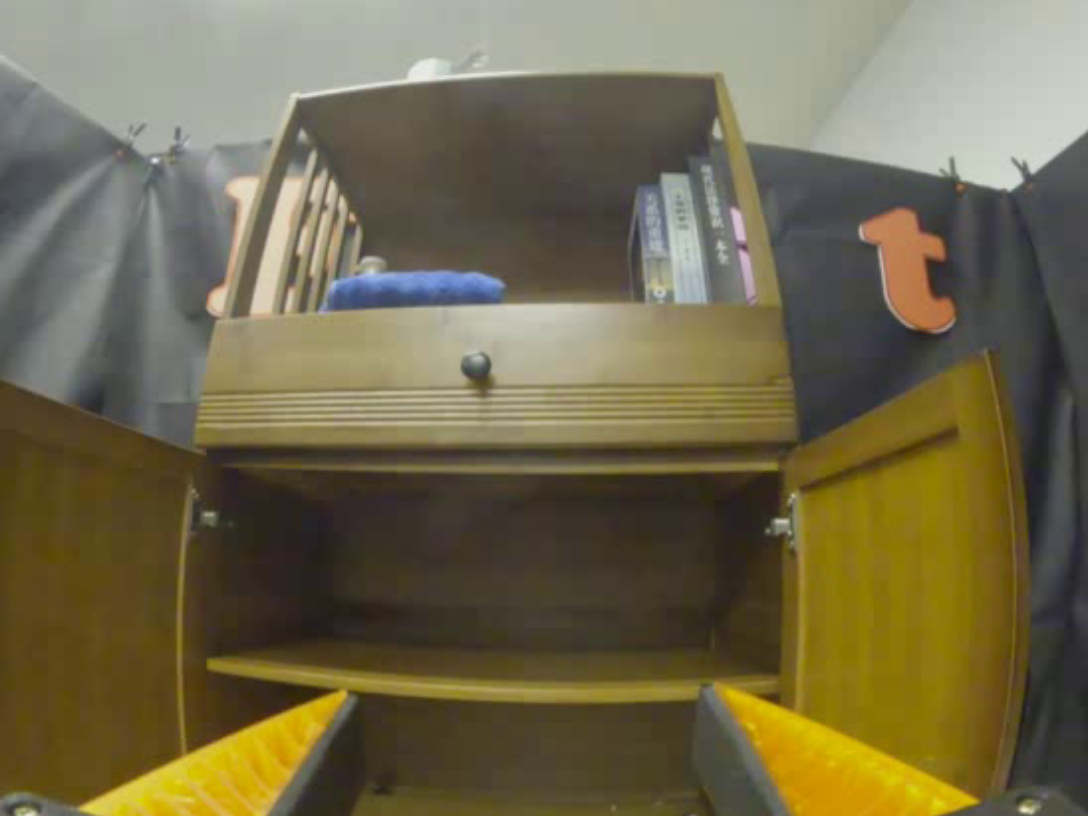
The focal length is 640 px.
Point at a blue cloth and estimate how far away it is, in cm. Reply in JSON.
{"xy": [388, 288], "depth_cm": 61.6}
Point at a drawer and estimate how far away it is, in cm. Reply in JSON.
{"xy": [616, 374], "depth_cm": 55.2}
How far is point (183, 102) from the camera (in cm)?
200.3
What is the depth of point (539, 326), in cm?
57.3
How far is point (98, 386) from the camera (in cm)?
83.9
